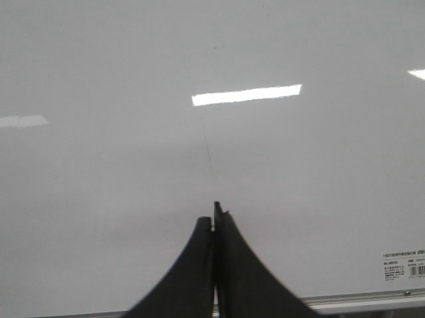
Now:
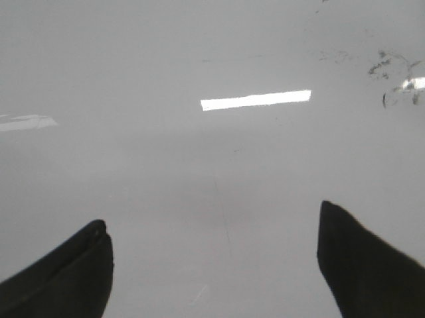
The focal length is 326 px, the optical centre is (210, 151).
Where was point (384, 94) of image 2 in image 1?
out of view
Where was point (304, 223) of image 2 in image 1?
[295, 134]
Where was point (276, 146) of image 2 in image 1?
[261, 41]
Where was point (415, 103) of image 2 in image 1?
out of view
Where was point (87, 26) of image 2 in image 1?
out of view
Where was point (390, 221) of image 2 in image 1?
[395, 129]
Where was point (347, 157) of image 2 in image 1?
[344, 51]
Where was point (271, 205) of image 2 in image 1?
[256, 113]
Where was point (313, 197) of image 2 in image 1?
[305, 102]
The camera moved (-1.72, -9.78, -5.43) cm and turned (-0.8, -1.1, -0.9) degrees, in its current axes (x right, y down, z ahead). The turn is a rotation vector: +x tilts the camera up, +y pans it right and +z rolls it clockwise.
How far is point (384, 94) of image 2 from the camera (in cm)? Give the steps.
In image 1: out of view, so can't triangulate
Estimated depth ≈ 33.5 cm
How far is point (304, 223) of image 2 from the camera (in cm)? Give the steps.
In image 1: (295, 134)
Lens distortion: small
Without the rotation = (295, 134) rotated by (0.8, 1.1, 0.9) degrees = (302, 131)
Disparity in y = 131 - 223 = -92 px
Pixels from centre = 131 - 151 = -20 px
Depth = (focal length · move down - pixels from centre · move ahead) / disparity = (326 · (-9.78) - (-20) · (-5.43)) / (-92) = (-3188.28 - 108.6) / (-92) = -3296.88 / (-92) = 35.8 cm
